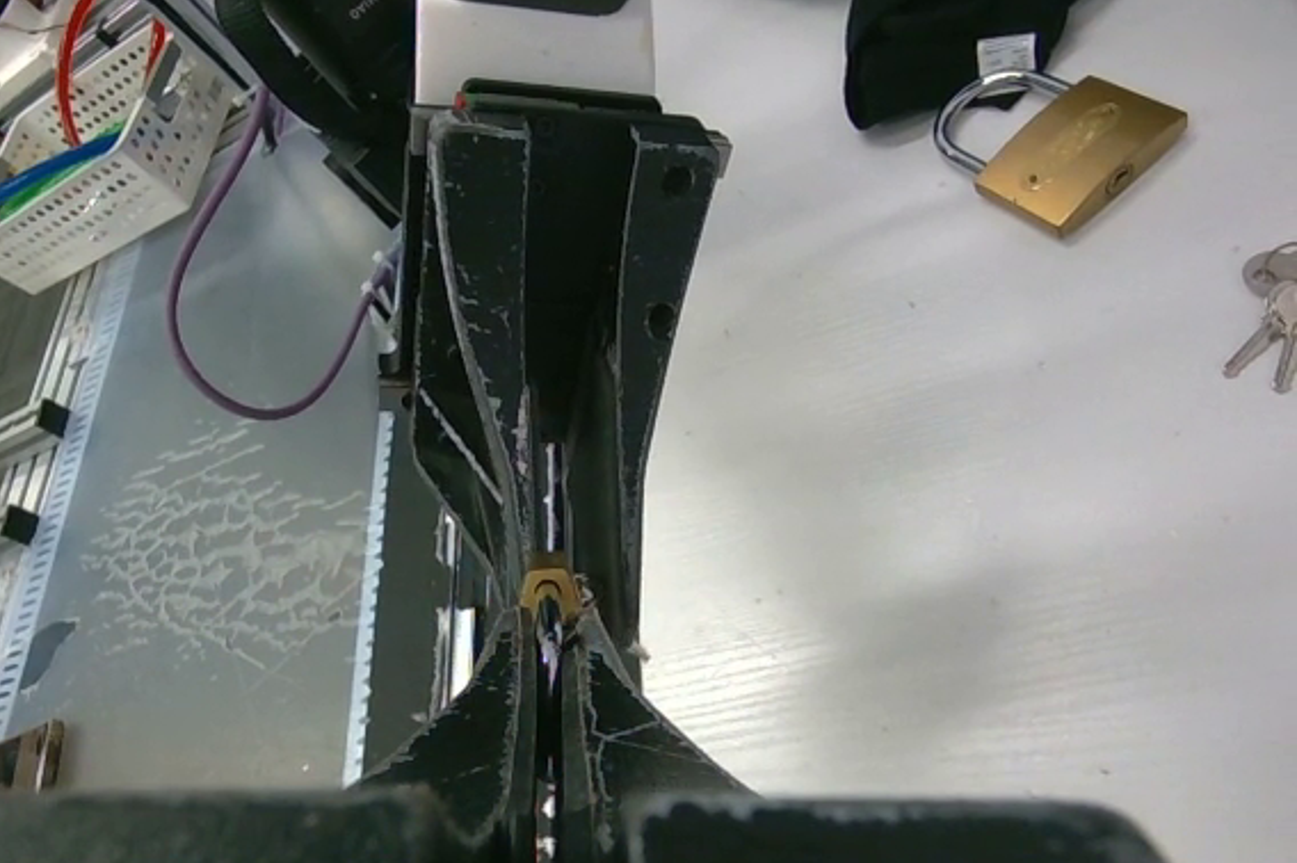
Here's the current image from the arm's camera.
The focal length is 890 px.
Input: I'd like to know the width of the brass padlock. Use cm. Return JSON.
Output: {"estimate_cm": 6.8}
